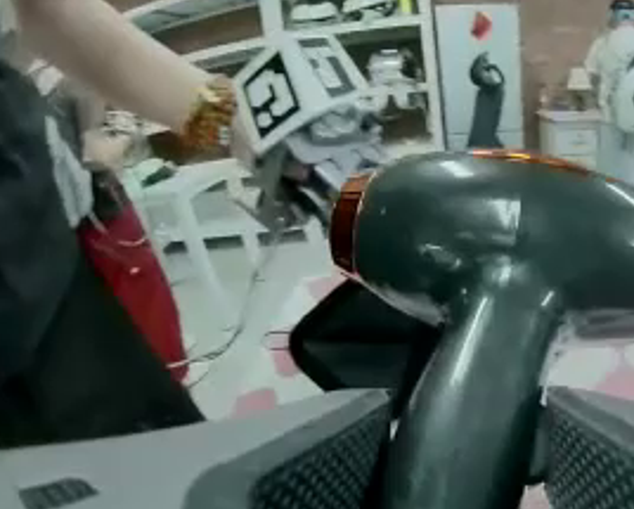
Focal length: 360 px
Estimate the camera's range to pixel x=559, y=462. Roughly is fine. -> 8 cm
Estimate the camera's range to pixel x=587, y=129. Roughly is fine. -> 195 cm
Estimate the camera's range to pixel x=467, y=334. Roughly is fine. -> 10 cm
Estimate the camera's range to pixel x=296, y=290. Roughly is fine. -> 52 cm
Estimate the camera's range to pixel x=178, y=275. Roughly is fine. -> 273 cm
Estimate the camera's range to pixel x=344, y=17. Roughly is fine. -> 214 cm
